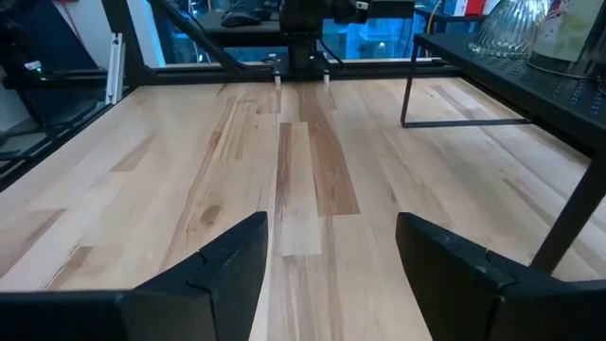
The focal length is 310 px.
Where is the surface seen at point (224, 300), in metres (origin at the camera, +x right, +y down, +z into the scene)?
(-0.017, 0.027, 0.063)

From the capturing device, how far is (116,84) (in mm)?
600

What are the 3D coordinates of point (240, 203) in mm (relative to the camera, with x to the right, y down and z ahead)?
(-72, 34, 333)

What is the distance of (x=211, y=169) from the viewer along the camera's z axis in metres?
0.39

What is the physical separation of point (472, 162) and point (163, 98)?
56.3 centimetres

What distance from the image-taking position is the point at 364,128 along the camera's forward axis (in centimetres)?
48.7

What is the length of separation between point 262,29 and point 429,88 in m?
0.51

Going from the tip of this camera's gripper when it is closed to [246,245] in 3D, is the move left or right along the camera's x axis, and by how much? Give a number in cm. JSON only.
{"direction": "left", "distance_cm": 2.6}

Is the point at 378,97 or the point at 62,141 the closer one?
the point at 62,141

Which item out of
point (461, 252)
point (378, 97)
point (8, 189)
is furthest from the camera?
point (378, 97)

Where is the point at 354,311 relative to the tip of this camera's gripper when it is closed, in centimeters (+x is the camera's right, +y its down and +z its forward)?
(2.5, 8.5, 11.6)

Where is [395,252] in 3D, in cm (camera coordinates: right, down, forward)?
(7.9, 7.2, 27.1)

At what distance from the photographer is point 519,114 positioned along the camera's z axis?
1.716 ft

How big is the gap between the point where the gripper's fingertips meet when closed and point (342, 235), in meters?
0.19

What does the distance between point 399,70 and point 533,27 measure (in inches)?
16.76

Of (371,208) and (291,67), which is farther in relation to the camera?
(291,67)

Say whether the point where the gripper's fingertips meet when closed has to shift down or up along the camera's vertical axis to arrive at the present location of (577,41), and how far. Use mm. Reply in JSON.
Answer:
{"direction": "up", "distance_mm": 119}

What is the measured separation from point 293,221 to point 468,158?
0.26m

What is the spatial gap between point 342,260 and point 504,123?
1.298 ft

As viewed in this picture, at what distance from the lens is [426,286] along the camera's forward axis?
0.09 m

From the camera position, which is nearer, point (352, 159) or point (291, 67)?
point (352, 159)

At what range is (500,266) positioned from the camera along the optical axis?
0.07 meters

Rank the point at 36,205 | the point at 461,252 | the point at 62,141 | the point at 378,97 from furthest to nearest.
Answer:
1. the point at 378,97
2. the point at 62,141
3. the point at 36,205
4. the point at 461,252

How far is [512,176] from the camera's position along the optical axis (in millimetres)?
366

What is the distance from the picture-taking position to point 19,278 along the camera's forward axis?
0.25 metres

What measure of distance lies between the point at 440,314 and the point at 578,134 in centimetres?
17.2

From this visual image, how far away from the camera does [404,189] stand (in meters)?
0.35
